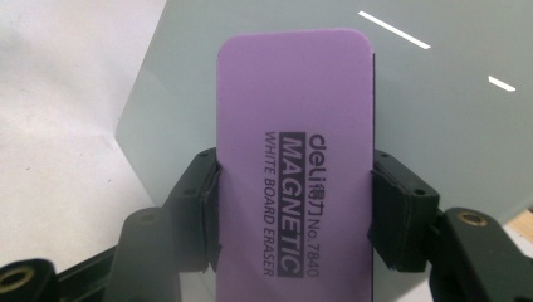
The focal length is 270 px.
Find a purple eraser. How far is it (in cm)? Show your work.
Pixel: (294, 89)
Edges: (221, 165), (371, 165)
Span in pixels = 371 − 221 = 150 px
Actual span ≈ 4.2 cm
Distance from the camera = focal length × actual span / span in pixels = 270 × 4.2 / 150 = 7.6 cm
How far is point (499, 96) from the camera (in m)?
0.09
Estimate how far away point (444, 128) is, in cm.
9.6
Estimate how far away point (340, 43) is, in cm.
7.7
